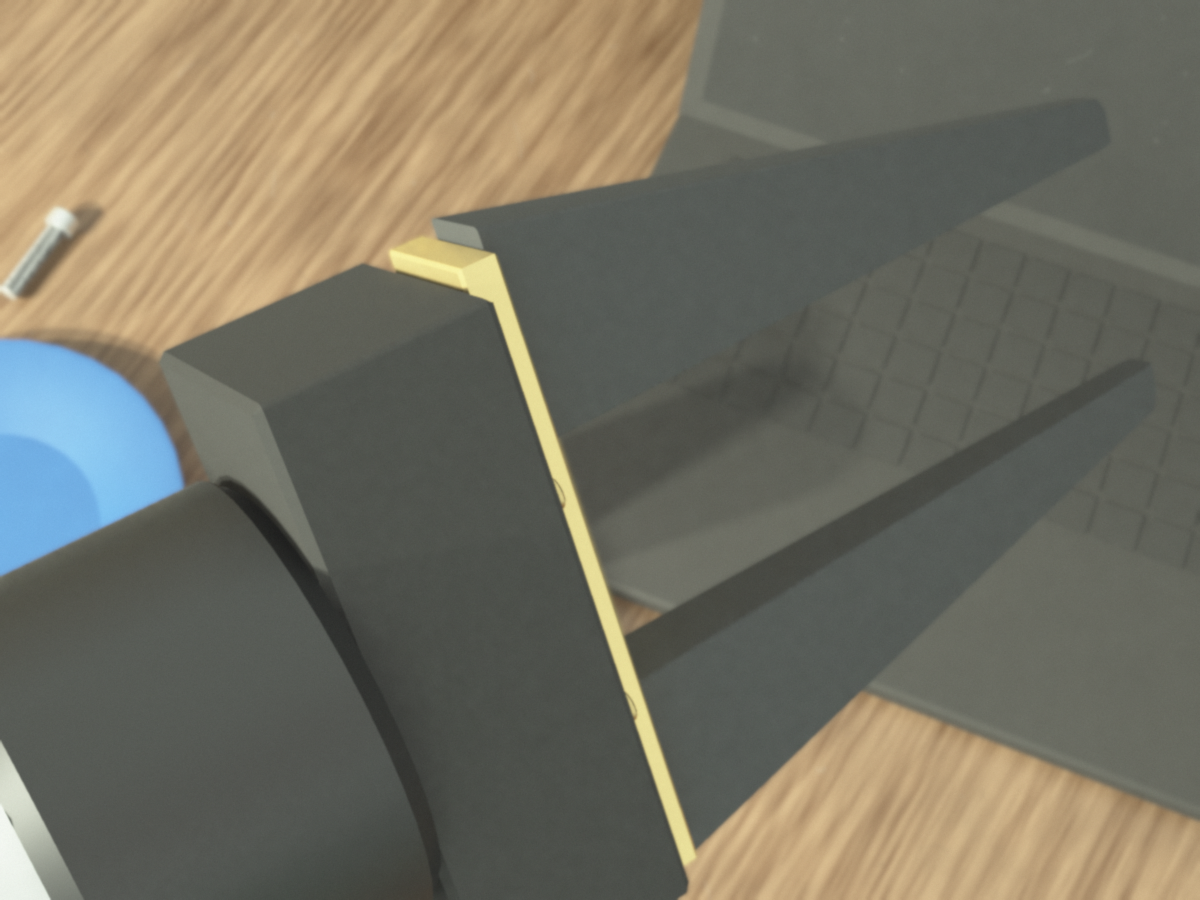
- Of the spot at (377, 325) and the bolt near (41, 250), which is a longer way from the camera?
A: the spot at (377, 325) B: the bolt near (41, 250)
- B: the bolt near (41, 250)
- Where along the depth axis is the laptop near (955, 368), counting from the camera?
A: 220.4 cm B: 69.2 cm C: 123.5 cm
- B: 69.2 cm
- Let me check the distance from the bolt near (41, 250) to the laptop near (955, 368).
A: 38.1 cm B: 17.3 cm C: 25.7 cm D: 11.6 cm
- A: 38.1 cm
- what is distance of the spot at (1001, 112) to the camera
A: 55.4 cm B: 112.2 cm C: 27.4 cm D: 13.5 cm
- C: 27.4 cm
